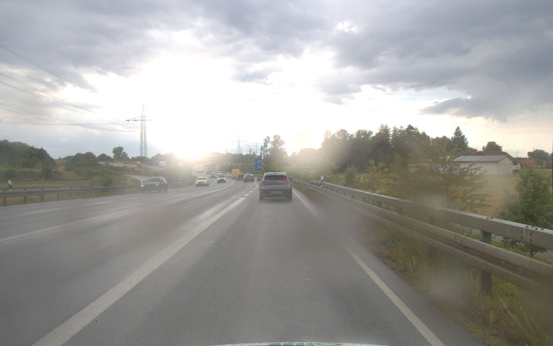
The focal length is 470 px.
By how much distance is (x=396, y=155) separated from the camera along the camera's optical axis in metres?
42.0

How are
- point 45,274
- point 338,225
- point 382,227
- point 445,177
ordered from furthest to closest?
point 445,177
point 338,225
point 382,227
point 45,274

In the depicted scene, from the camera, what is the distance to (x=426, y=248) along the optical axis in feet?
26.6

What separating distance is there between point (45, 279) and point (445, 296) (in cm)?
534

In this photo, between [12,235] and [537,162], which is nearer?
[12,235]

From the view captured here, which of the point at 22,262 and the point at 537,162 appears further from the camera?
the point at 537,162

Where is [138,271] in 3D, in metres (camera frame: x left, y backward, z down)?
(2.15, -6.99, 1.45)

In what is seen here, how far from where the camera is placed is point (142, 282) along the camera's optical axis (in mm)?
6366

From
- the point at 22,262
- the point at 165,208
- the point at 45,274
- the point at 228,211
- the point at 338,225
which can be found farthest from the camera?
the point at 165,208

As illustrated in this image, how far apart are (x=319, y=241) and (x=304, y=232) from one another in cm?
169

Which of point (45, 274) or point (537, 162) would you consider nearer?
point (45, 274)

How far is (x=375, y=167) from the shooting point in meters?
52.4

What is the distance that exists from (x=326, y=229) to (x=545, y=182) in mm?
13527

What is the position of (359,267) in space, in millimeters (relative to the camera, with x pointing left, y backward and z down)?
(-1266, -7474, 1492)

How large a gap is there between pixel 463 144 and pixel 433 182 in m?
3.33

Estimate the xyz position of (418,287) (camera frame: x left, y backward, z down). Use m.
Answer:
(-1.81, -6.14, 1.48)

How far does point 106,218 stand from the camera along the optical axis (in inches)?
614

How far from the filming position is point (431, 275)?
647cm

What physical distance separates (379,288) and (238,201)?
18.6 metres

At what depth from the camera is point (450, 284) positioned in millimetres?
6043

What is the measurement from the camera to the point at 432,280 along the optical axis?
644 centimetres

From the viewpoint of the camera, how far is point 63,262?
768cm

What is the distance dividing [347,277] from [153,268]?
119 inches
